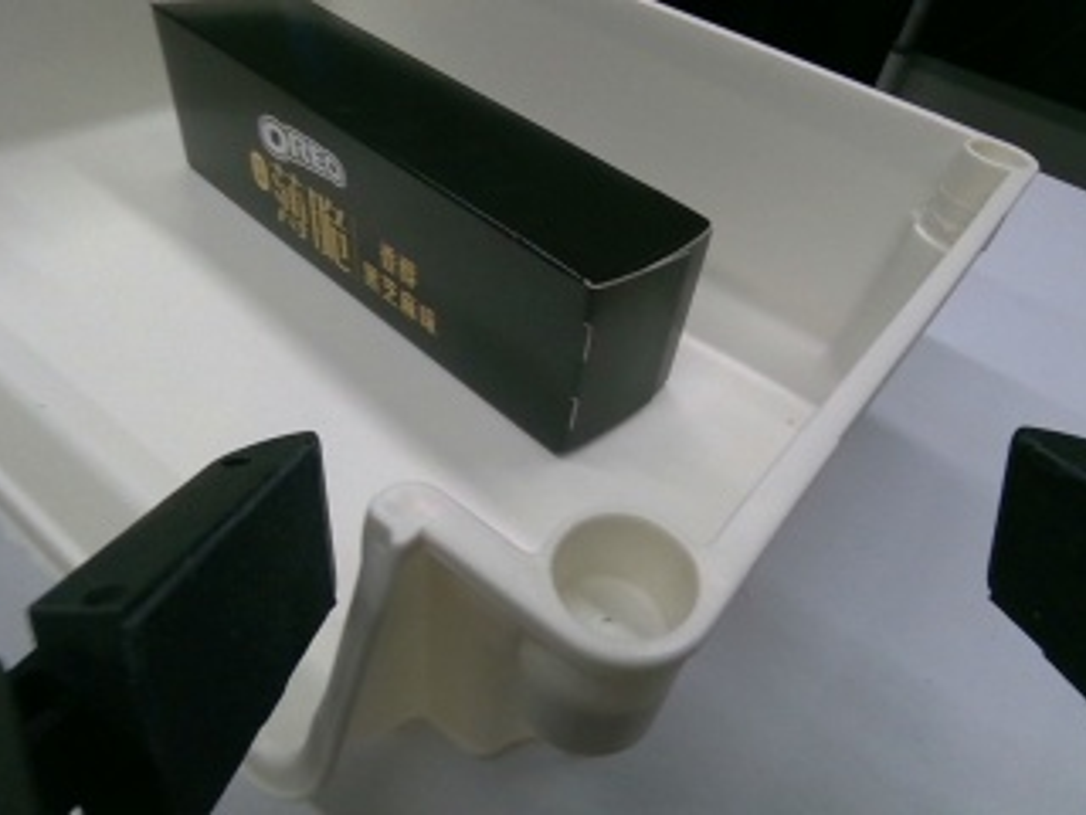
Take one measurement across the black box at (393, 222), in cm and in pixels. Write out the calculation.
Real span ≈ 6.9 cm
Opposite edges: (353, 296), (467, 88)
Span in pixels = √((467 - 353)² + (296 - 88)²) = 237 px
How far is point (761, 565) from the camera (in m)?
0.187
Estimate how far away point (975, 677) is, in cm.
17.6
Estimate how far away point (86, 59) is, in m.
0.259
